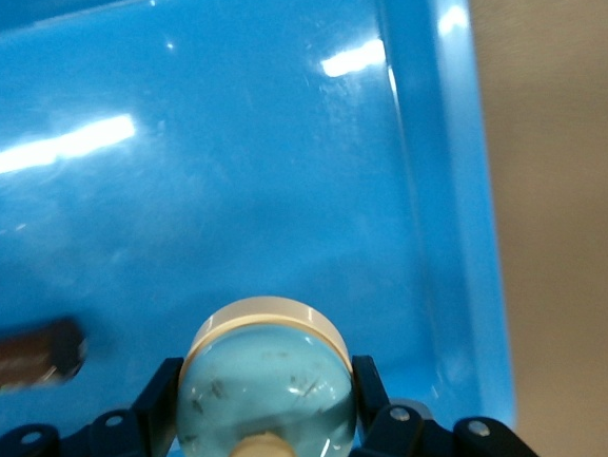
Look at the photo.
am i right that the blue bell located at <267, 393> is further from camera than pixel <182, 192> No
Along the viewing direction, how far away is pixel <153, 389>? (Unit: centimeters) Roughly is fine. Roughly 13 cm
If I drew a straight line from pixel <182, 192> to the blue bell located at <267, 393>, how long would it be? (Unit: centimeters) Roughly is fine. Roughly 11 cm
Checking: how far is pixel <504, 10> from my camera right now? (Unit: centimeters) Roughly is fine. Roughly 17 cm
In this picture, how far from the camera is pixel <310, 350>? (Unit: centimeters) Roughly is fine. Roughly 12 cm
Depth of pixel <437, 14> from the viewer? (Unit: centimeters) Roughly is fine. Roughly 15 cm
